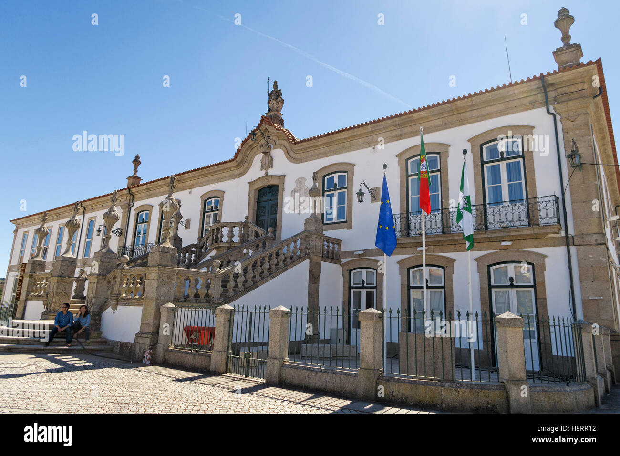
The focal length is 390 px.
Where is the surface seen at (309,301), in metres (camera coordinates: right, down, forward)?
(-0.02, 2.26, 11.93)

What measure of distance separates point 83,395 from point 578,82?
1244 centimetres

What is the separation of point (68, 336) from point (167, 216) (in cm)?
397

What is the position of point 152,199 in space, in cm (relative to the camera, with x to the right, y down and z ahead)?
(-825, -152, 2045)

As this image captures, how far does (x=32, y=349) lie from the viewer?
977 centimetres

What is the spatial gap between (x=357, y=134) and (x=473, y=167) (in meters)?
4.21

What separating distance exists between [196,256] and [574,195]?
12479 millimetres

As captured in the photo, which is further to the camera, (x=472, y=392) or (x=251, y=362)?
(x=251, y=362)

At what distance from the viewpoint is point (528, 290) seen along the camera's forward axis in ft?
32.1

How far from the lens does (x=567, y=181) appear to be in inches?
381

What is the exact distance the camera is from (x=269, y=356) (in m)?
7.20

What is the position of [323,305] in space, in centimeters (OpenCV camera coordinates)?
(42, 246, 1245)

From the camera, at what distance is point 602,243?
8.95 meters

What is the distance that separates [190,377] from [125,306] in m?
3.72

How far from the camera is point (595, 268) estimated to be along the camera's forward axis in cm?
892

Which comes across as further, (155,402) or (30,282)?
(30,282)

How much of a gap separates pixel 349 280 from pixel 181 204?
1004cm

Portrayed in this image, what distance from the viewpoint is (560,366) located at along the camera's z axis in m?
8.99

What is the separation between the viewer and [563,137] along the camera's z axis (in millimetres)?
9945

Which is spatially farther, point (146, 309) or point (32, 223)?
point (32, 223)

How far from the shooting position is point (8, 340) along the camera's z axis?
10.1 metres

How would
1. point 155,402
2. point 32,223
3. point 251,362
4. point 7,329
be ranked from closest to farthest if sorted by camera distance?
point 155,402, point 251,362, point 7,329, point 32,223

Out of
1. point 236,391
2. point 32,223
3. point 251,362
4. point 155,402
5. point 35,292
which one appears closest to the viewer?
point 155,402
